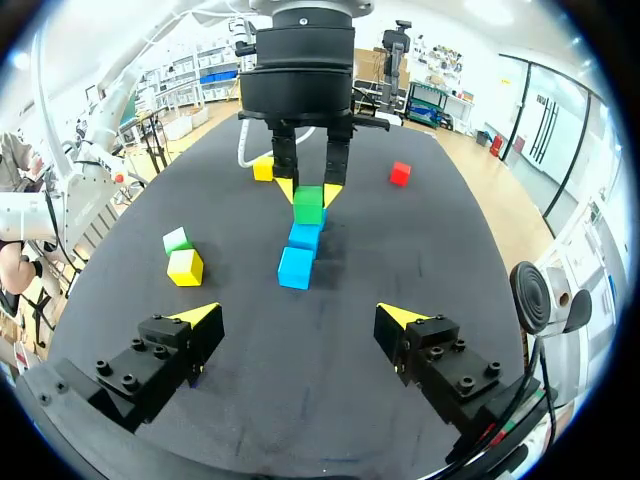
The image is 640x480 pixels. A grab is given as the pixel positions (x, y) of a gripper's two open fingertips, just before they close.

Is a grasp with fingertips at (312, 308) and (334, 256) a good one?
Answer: No

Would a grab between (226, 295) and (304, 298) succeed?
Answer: No

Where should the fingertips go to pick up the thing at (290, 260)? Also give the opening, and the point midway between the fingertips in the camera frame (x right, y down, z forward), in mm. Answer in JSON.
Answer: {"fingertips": [[272, 268], [321, 277]], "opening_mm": 52, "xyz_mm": [-10, 43, 218]}

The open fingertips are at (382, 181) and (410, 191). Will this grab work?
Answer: No

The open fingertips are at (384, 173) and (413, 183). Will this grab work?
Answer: Yes

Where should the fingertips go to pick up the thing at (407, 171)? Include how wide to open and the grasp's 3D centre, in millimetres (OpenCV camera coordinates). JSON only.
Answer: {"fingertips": [[386, 172], [411, 182]], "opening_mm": 51, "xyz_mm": [170, -100, 350]}

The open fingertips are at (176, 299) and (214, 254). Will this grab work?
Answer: Yes

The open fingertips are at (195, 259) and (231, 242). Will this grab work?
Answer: No

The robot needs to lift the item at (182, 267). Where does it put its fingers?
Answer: [[183, 293], [187, 234]]

